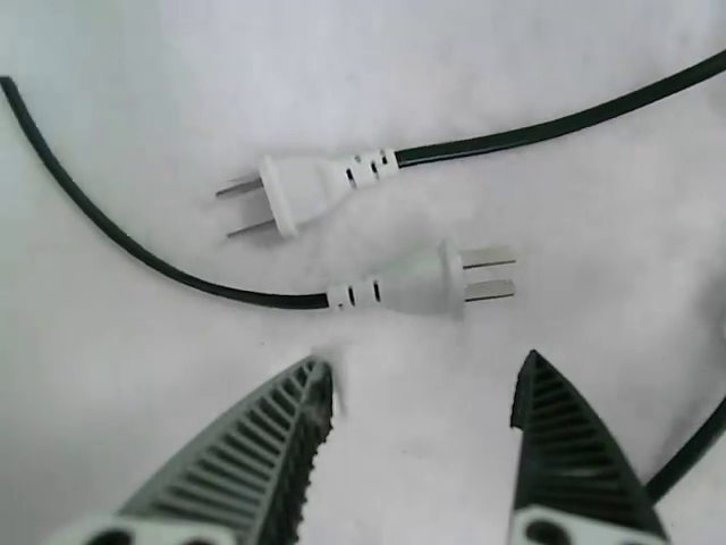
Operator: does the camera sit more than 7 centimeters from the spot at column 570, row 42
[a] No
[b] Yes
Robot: b
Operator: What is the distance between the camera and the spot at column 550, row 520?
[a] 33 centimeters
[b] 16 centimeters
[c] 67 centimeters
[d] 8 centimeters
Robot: d
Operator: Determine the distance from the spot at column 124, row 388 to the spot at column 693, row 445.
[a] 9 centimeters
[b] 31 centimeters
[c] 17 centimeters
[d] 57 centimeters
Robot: c
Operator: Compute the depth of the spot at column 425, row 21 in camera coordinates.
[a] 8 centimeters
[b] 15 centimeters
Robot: b
